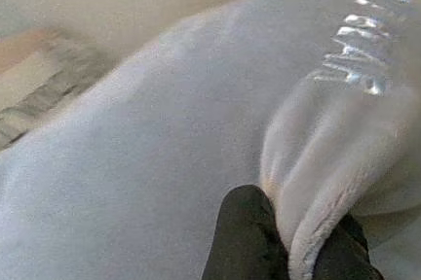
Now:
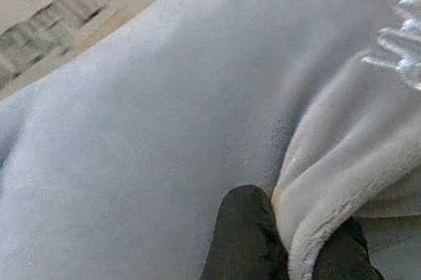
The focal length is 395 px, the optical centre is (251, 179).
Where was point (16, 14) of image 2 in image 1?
out of view
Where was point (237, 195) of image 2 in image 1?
on the gripper
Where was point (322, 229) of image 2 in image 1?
moved
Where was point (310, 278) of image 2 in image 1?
on the gripper
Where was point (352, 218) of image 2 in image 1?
on the gripper
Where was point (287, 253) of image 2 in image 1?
on the gripper
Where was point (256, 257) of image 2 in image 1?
on the gripper
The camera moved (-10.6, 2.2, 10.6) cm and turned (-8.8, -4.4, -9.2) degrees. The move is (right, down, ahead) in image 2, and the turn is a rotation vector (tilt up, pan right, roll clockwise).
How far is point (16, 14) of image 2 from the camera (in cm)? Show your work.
Same point in image 1: out of view, so can't triangulate
Depth ≈ 58.1 cm
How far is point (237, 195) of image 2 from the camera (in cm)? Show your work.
Same point in image 1: it moves with the camera, so can't triangulate
Depth ≈ 8.6 cm
